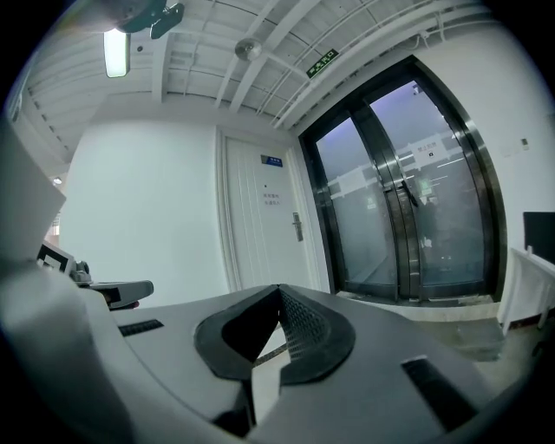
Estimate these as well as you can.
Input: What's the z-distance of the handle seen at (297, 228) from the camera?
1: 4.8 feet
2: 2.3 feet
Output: 1
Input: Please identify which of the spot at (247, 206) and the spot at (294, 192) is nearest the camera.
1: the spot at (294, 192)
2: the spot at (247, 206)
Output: 2
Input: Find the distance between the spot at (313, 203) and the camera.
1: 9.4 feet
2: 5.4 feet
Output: 2
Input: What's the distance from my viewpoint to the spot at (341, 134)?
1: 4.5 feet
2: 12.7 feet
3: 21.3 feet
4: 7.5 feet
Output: 1
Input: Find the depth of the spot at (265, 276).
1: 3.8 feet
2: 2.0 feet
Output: 1
